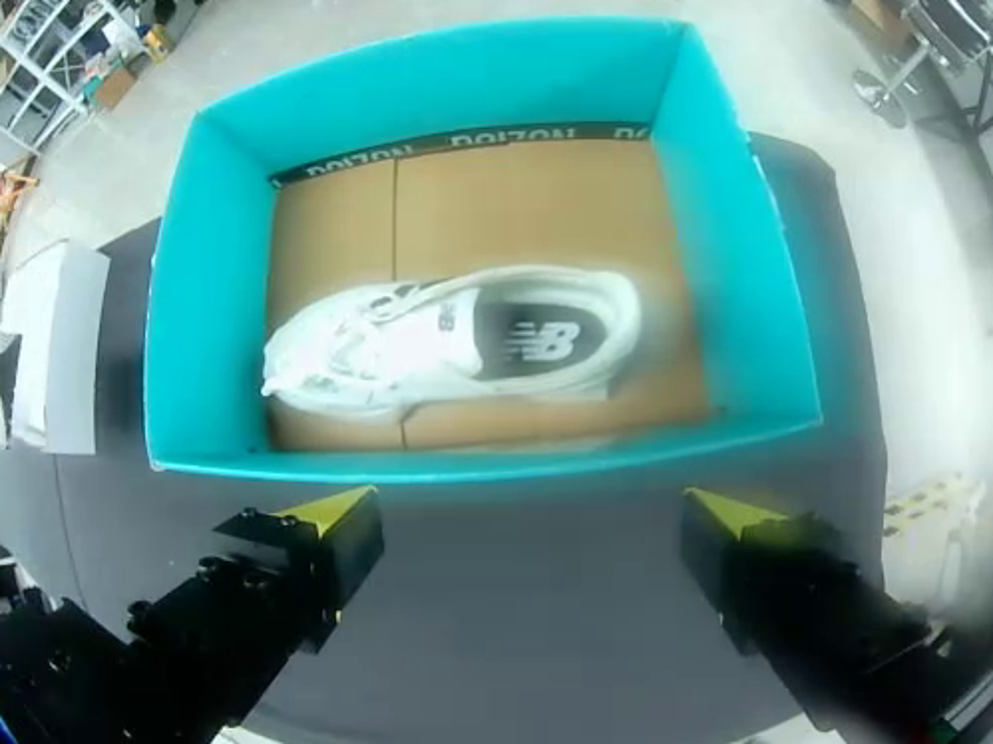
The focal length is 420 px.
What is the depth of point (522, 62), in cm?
26.5
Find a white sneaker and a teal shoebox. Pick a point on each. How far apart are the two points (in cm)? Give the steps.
White sneaker: pixel (371, 353), depth ≈ 25.0 cm
Teal shoebox: pixel (639, 78), depth ≈ 28.3 cm
Difference in the image plane ≈ 28.9 cm
Depth difference = 28.3 - 25.0 = 3.3 cm
Total distance = √(difference in the image plane² + depth difference²) = √(28.9² + 3.3²) = 29.1 cm
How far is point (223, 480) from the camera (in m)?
0.328
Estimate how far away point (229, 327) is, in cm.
28.5
